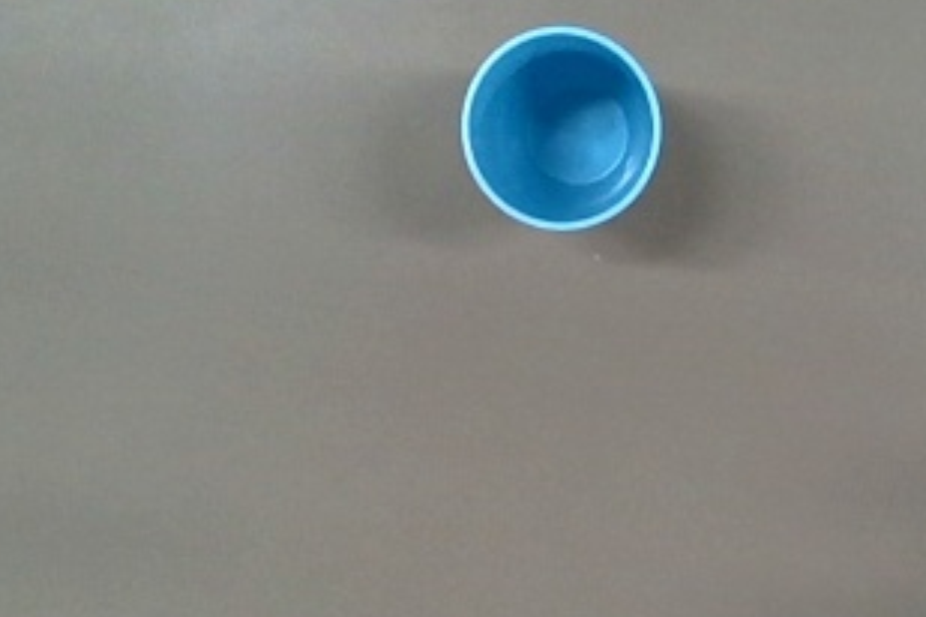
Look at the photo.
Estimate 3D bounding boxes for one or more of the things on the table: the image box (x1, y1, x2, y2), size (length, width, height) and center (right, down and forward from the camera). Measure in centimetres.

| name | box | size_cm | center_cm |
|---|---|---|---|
| blue cup | [462, 27, 662, 231] | [7.9, 7.8, 9.2] | [4.8, -7.8, 51.8] |

